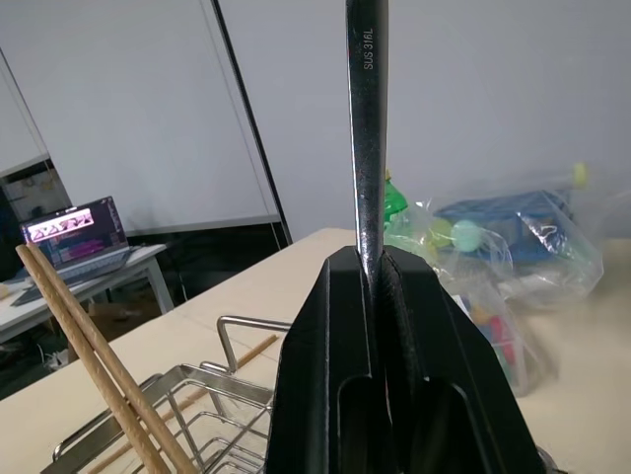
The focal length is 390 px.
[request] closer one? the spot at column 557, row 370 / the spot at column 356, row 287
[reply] The spot at column 356, row 287, it seems.
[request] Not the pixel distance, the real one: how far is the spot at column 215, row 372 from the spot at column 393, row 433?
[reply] roughly 0.146 metres
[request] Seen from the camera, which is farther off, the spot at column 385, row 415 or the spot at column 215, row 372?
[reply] The spot at column 215, row 372 is farther.
